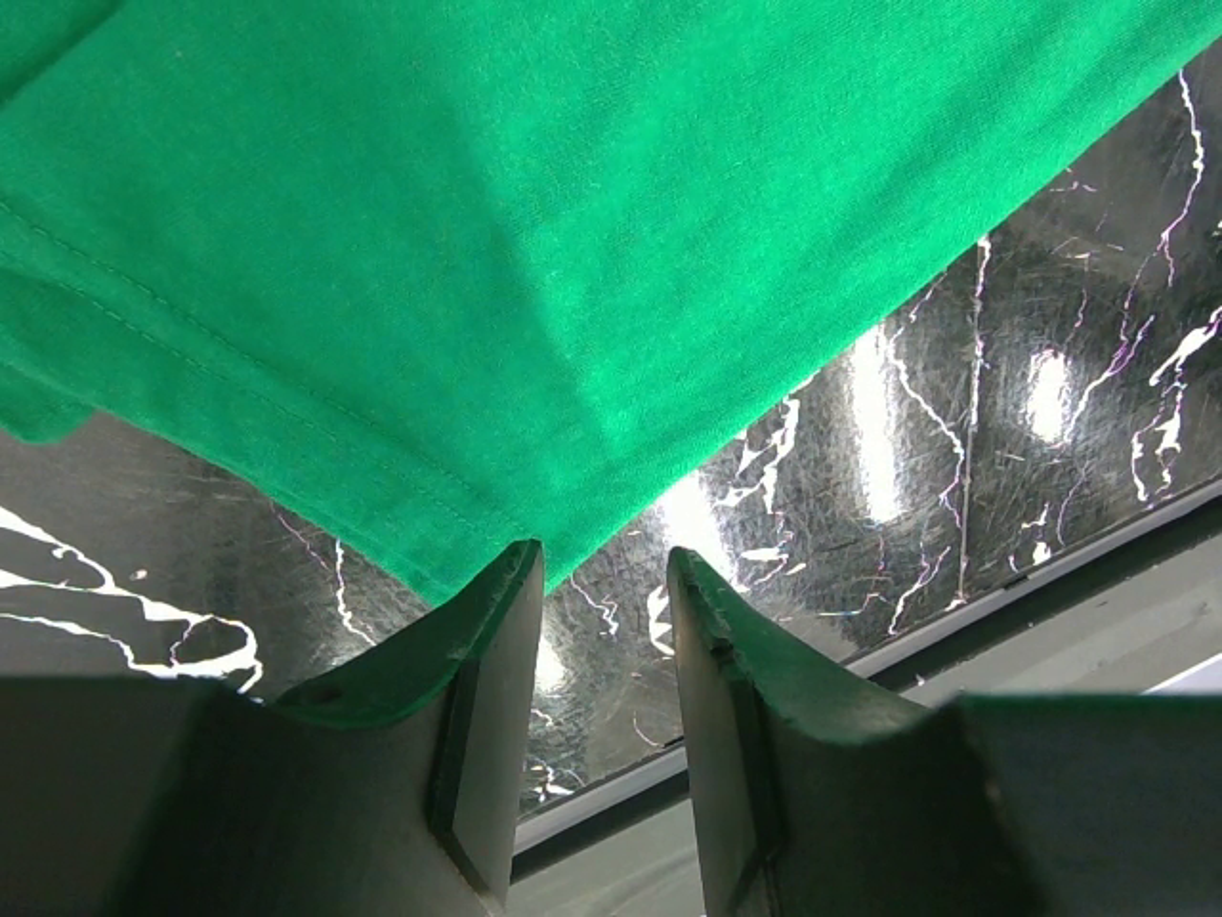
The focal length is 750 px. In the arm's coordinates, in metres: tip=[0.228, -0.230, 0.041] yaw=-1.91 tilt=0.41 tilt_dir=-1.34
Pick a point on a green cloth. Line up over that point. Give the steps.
Green cloth: pixel (455, 272)
Going straight down, the gripper lands at: (567, 486)
Offset right in the image ≈ -0.019 m
Offset up in the image ≈ 0.054 m
Image right, in the arm's axes = (cos(yaw), sin(yaw)) = (cos(-1.91), sin(-1.91)) = (-0.333, -0.943)
Image up, in the arm's axes = (-sin(yaw), cos(yaw)) = (0.943, -0.333)
Move = offset right × image right + offset up × image up = -0.019 × (-0.333, -0.943) + 0.054 × (0.943, -0.333) = (0.057, 0.000) m
Target = tip + move = (0.228, -0.230) + (0.057, 0.000) = (0.285, -0.230) m
Length of the move = √(0.057² + 0.000²) = 0.057 m
Lined up before moving (within 0.02 m)? 0.057 ≥ 0.02, so no
